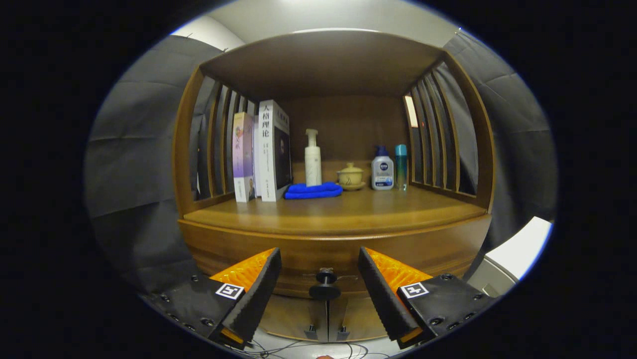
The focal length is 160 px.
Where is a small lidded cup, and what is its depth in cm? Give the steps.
Position in the image: (351, 176)
Endpoints: (338, 177), (363, 175)
Size in pixels = sqrt((363 - 338)**2 + (177 - 175)**2) = 25 px
True size ~ 7.2 cm
Depth = focal length * true size / size in pixels = 160 * 7.2 / 25 = 46.1 cm
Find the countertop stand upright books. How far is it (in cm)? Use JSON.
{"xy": [264, 152], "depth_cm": 33.5}
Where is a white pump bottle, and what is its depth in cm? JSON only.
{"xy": [313, 160], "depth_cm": 41.9}
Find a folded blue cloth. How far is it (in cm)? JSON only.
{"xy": [314, 190], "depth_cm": 37.4}
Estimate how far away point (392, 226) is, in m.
0.184
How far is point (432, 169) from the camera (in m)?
0.351
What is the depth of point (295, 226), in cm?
20.2
